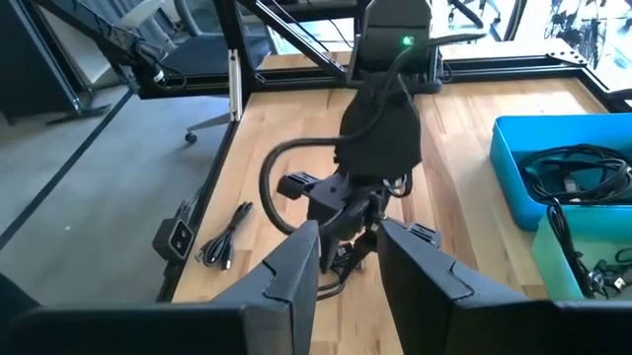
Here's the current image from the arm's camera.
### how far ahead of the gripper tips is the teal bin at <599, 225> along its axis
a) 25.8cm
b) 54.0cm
a) 25.8cm

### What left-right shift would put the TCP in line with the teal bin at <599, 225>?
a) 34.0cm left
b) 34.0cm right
b) 34.0cm right

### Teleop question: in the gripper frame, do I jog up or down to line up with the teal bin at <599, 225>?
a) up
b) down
b) down

